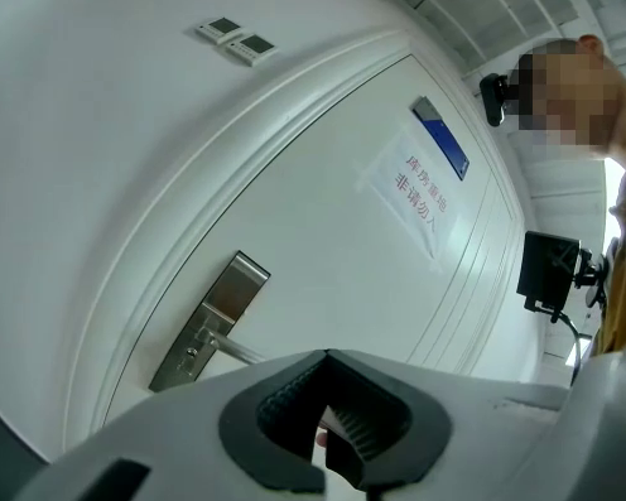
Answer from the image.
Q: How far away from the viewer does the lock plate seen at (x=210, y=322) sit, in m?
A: 0.270 m
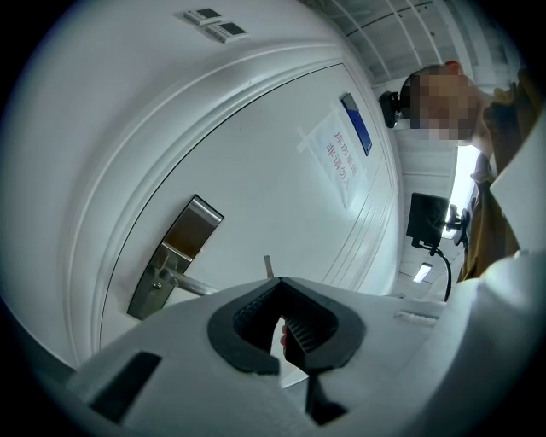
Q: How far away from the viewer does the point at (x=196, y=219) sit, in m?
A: 0.214 m
